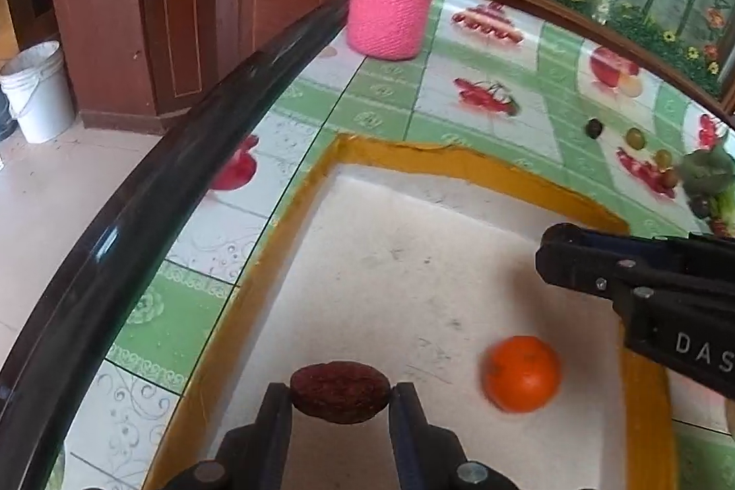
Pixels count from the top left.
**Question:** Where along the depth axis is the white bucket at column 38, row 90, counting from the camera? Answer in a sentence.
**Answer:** The distance between the lens and the white bucket at column 38, row 90 is 1108 mm.

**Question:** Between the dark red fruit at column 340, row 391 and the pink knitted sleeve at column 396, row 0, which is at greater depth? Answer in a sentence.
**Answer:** Comparing how far the dark red fruit at column 340, row 391 and the pink knitted sleeve at column 396, row 0 are from the camera, the farther is the pink knitted sleeve.

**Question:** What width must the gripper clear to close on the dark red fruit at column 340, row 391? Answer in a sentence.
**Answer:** The span of the dark red fruit at column 340, row 391 from edge to edge is 19 mm.

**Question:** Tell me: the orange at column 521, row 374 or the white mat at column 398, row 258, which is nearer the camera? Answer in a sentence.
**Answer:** Between the orange at column 521, row 374 and the white mat at column 398, row 258, the lens is nearest to the orange.

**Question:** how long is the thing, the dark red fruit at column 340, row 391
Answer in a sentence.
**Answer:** At its longest, the dark red fruit at column 340, row 391 measures roughly 30 mm.

